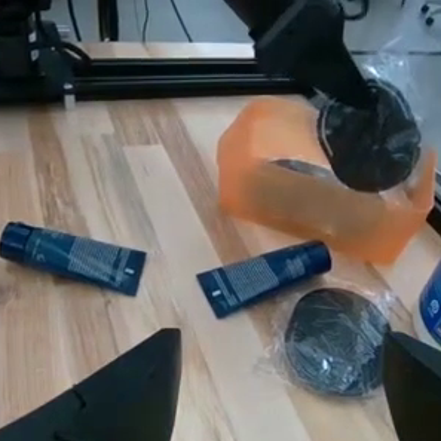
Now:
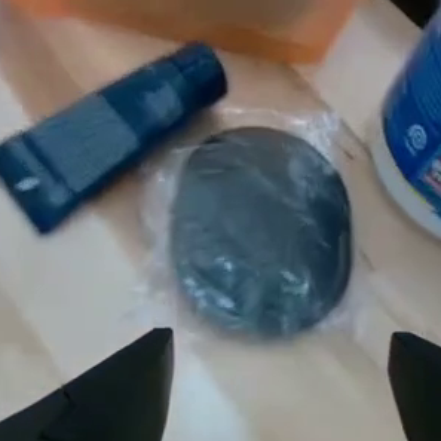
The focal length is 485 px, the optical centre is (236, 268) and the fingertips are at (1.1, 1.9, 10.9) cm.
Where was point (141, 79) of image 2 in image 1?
[285, 252]
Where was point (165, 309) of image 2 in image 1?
[276, 368]
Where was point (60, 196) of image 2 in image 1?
[231, 301]
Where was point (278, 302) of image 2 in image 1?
[339, 377]
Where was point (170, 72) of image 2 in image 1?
[301, 251]
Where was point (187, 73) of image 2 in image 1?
[310, 254]
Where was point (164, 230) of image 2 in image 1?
[282, 331]
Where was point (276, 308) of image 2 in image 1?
[338, 380]
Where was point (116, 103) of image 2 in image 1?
[269, 261]
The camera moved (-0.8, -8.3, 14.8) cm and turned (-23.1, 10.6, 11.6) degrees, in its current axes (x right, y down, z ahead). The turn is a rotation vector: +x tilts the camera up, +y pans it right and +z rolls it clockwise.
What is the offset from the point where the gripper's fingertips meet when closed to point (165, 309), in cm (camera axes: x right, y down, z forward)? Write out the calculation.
Match in image 1: (276, 368)
Lens distortion: small
Corrected for the turn = (276, 368) rotated by (23.1, -10.6, -11.6) degrees = (185, 170)
Disparity in y = 170 - 309 = -139 px
Pixels from centre = 170 - 268 = -98 px
Depth = (focal length · move down - pixels from centre · move ahead) / disparity = (485 · (-8.3) - (-98) · 14.8) / (-139) = (-4025.5 - (-1450.4)) / (-139) = -2575.1 / (-139) = 18.5 cm
Right of the camera = (x - centre x) · depth / focal length = (165 - 236) · 18.5 / 485 = -2.7 cm
Down from the camera = (y - centre y) · depth / focal length = (309 - 268) · 18.5 / 485 = 1.6 cm
From the fingertips = (right, down, depth) - fingertips = (-2.7, 1.6, 18.5) - (1.1, 1.9, 10.9) = (-3.8, -0.3, 7.6) cm
Between the fingers? no
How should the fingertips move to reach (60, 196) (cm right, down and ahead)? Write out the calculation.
Match in image 1: (231, 301)
Lens distortion: small
Corrected for the turn = (231, 301) rotated by (23.1, -10.6, -11.6) degrees = (123, 109)
Disparity in y = 109 - 196 = -87 px
Pixels from centre = 109 - 268 = -159 px
Depth = (focal length · move down - pixels from centre · move ahead) / disparity = (485 · (-8.3) - (-159) · 14.8) / (-87) = (-4025.5 - (-2353.2)) / (-87) = -1672.3 / (-87) = 19.2 cm
Right of the camera = (x - centre x) · depth / focal length = (60 - 236) · 19.2 / 485 = -7.0 cm
Down from the camera = (y - centre y) · depth / focal length = (196 - 268) · 19.2 / 485 = -2.9 cm
From the fingertips = (right, down, depth) - fingertips = (-7.0, -2.9, 19.2) - (1.1, 1.9, 10.9) = (-8.1, -4.8, 8.3) cm
Between the fingers? no
